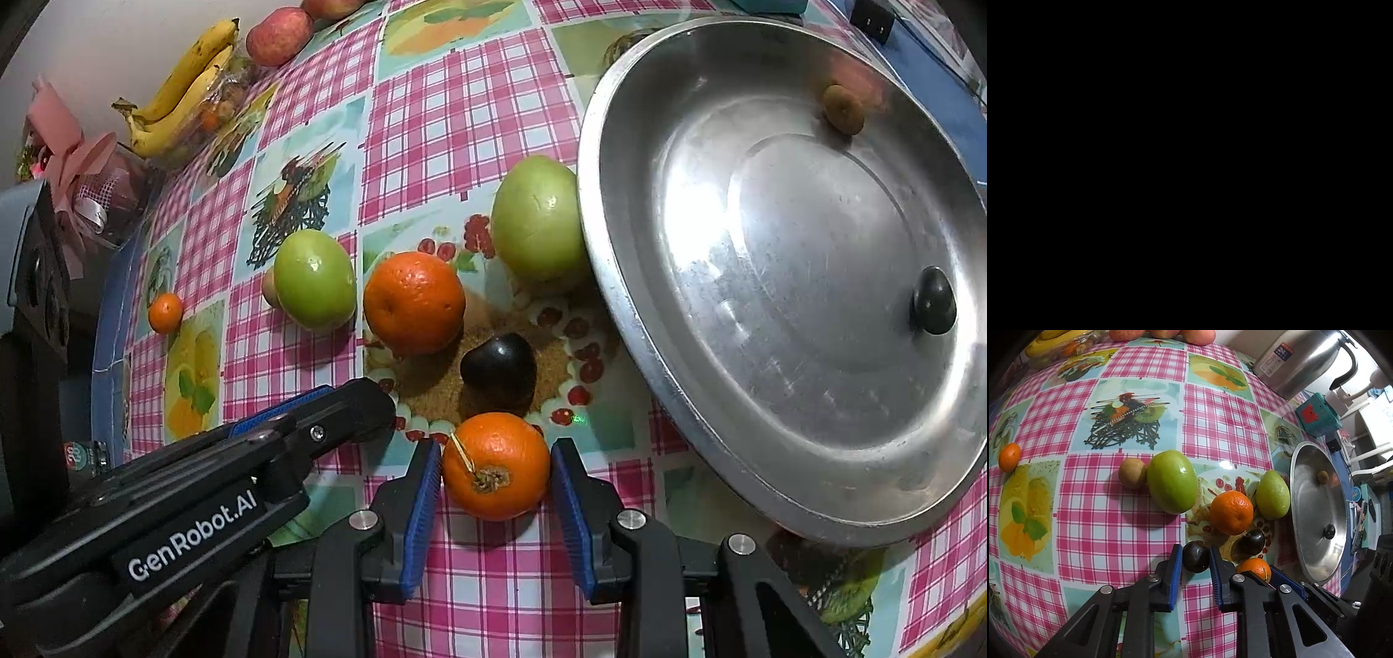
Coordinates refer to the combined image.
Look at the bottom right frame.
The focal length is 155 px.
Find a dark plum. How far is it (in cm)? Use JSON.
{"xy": [1195, 557], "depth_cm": 12.2}
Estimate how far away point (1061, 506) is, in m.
0.106
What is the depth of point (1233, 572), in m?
0.090
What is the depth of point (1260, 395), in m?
0.210
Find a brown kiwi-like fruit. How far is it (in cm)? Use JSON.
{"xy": [1132, 473], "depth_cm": 11.1}
